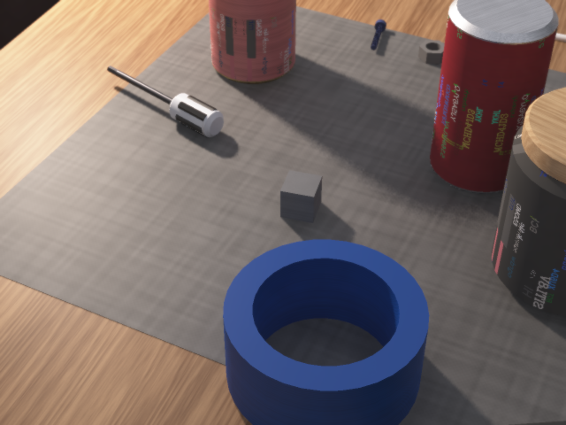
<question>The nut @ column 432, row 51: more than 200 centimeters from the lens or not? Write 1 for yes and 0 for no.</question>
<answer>0</answer>
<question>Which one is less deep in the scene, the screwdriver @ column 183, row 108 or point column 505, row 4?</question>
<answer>Closer: point column 505, row 4</answer>
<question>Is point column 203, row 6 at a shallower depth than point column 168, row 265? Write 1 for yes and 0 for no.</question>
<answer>0</answer>
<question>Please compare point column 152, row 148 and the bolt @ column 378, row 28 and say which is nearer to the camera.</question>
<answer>Point column 152, row 148 is in front.</answer>
